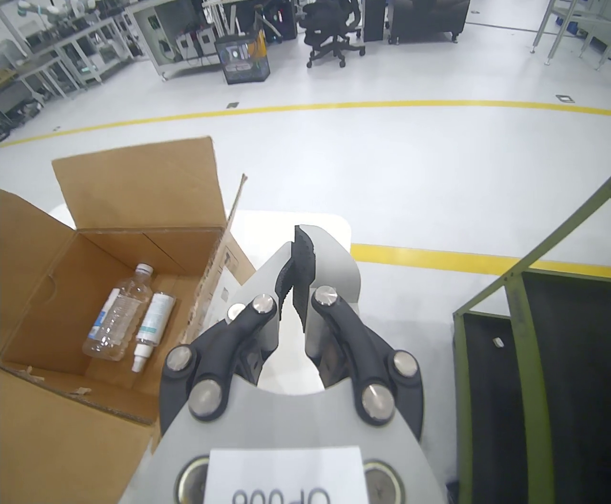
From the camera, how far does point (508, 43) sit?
2.275 m

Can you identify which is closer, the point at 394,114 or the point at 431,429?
the point at 431,429

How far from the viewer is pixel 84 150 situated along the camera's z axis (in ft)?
7.429

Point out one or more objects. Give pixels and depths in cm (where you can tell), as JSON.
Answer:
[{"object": "green metal rack", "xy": [525, 334], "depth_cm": 45.0}, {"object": "box", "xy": [142, 247], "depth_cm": 41.7}, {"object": "clear bottle", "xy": [116, 319]}]

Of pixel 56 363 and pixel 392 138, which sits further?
pixel 392 138

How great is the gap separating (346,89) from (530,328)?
2302mm

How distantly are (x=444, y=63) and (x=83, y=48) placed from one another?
510.4 cm

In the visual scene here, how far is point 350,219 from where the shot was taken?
1.248 m

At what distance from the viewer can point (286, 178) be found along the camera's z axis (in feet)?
4.960

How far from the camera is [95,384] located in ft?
1.138

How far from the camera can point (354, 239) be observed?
1177 millimetres

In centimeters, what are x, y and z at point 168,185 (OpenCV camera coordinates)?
(-18.0, -8.6, 32.7)

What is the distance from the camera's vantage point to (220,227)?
33.5cm

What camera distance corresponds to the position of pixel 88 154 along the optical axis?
33.5cm

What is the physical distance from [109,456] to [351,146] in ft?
5.771

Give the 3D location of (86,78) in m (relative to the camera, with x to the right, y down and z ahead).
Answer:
(-3.355, -2.714, 3.425)

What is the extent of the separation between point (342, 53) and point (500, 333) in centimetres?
318.3

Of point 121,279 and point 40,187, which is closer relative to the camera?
point 121,279
